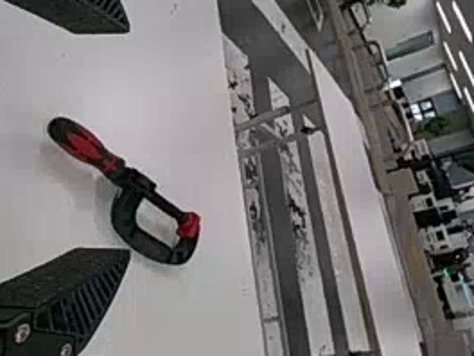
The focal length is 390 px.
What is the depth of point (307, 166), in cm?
346.7
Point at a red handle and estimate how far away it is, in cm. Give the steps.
Position in the image: (72, 135)
Edge pixels: (51, 124), (120, 169)
Size in the image = sqrt((120 - 51)^2 + (169 - 124)^2) = 82 px
Actual size: about 7.0 cm
Distance = focal length * actual size / size in the image = 390 * 7.0 / 82 = 33.3 cm
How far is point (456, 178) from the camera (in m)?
10.81
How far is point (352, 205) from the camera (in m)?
1.27
